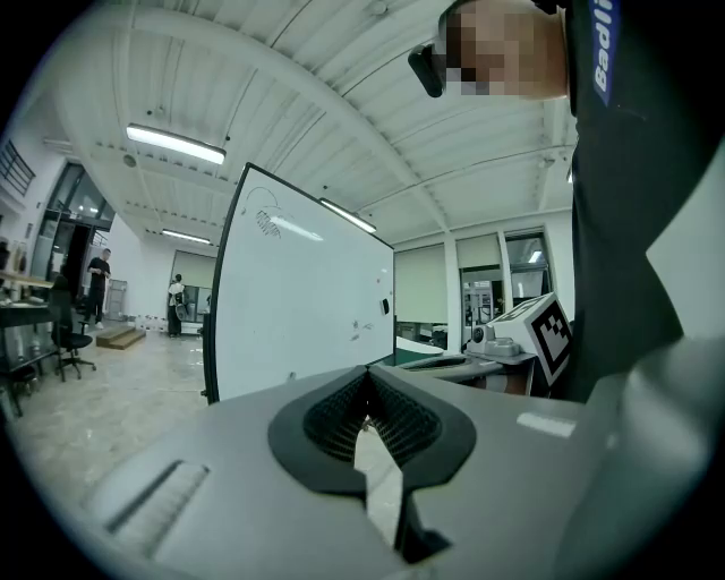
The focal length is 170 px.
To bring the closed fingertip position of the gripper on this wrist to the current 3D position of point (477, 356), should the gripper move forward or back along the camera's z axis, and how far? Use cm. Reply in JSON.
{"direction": "forward", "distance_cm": 5.1}

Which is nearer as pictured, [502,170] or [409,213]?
[502,170]

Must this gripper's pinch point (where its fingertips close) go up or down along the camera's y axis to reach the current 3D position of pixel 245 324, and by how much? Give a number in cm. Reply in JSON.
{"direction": "down", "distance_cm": 8.4}

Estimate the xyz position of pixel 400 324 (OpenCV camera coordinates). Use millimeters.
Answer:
(771, 883, 3597)

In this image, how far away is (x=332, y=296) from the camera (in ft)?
2.729

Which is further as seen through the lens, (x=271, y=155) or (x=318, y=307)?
(x=271, y=155)

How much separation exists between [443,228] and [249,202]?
309.6cm

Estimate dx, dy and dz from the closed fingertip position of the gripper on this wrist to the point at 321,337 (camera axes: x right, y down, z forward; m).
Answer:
(-0.211, 0.193, 0.648)

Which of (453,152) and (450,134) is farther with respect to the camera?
(453,152)

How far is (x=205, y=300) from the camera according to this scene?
354.2cm

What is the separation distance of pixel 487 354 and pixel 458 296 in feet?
10.227

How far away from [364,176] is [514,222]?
265.7 cm

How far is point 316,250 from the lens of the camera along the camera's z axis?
2.526 ft

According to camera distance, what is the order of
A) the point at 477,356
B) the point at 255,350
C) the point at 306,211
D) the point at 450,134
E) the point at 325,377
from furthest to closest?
the point at 450,134
the point at 306,211
the point at 255,350
the point at 477,356
the point at 325,377

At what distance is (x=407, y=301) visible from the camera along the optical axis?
348.9 cm

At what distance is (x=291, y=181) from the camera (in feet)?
6.784

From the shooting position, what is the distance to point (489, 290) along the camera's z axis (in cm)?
265.1

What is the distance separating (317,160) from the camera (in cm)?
173.6

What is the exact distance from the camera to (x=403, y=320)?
11.430 feet

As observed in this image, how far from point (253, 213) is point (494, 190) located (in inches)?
115.36

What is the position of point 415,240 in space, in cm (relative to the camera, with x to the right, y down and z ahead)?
(107.0, -92.2, 349.4)

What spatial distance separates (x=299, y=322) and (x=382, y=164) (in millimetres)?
2053

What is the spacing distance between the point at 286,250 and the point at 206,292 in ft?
16.058

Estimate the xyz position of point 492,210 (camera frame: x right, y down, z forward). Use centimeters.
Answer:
(218.8, -127.0, 240.0)

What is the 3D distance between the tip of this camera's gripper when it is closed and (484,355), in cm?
12.8

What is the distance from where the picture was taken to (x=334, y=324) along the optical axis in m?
0.831

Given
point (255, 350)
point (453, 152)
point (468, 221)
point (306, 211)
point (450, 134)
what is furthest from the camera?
point (468, 221)
